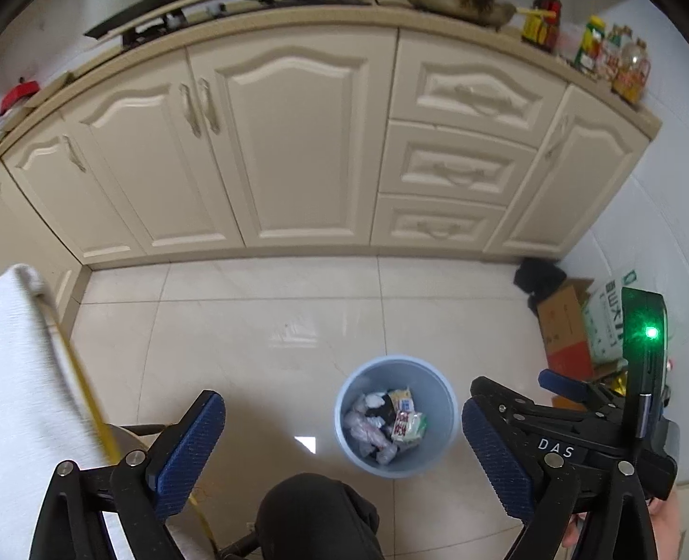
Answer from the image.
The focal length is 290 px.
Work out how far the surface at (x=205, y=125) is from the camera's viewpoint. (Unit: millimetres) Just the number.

438

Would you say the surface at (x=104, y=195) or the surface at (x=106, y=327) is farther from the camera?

surface at (x=106, y=327)

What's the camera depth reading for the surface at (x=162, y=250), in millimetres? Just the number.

745

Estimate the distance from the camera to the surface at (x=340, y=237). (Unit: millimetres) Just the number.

717

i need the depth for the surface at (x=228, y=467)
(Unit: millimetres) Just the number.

557

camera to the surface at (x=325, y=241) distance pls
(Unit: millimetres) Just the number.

729

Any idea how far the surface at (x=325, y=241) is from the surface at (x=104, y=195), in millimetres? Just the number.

590

